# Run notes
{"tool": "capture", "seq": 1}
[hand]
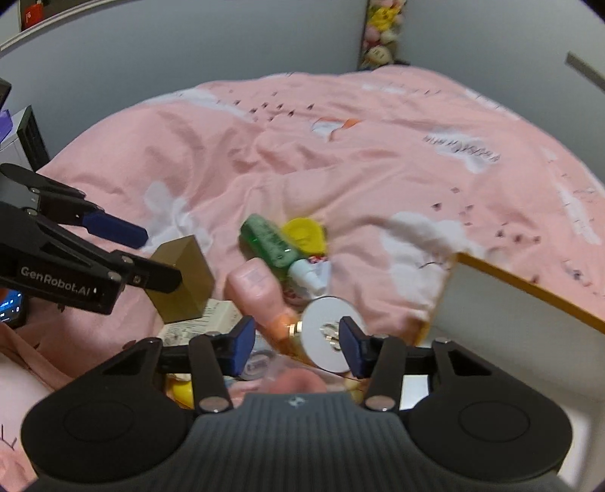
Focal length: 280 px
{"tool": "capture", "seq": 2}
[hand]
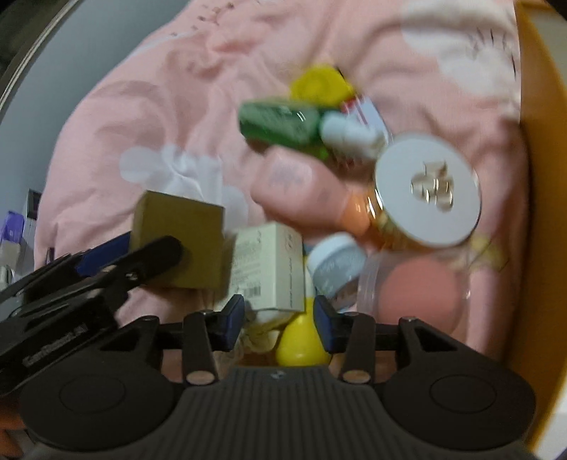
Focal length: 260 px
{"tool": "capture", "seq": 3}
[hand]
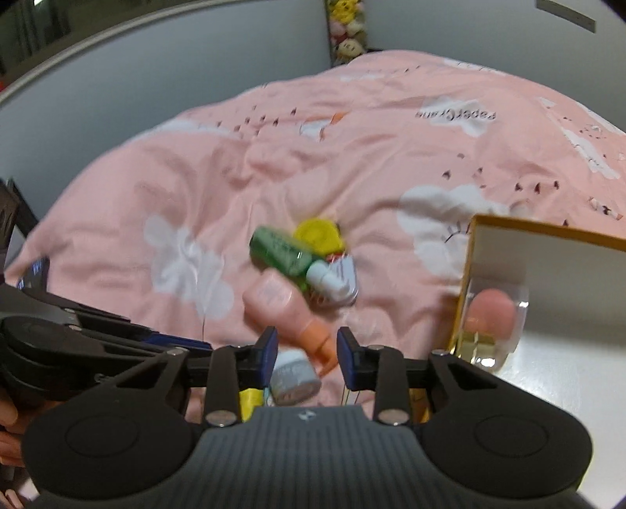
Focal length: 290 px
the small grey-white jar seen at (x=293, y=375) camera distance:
223 mm
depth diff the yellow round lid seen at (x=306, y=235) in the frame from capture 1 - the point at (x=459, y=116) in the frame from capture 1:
-198 mm
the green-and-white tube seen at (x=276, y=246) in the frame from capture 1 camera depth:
278 mm
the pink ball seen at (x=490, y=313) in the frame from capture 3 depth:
213 mm
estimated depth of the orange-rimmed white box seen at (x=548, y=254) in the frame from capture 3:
185 mm
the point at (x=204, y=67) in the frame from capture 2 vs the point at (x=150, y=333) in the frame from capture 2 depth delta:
181 mm
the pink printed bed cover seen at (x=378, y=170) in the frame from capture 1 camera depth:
373 mm
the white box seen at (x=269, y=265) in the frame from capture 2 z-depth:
157 mm
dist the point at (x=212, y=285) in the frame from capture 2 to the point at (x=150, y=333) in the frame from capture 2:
87 mm
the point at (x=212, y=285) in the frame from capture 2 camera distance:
163 mm
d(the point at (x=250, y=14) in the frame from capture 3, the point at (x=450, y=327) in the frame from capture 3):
1732 mm
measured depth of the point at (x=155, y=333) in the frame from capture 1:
239 mm
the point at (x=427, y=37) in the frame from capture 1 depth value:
1389 mm
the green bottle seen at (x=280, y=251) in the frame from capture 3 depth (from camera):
275 mm
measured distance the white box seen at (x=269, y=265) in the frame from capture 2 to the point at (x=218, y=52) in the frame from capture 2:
284 mm
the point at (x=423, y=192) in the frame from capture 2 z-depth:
133 mm
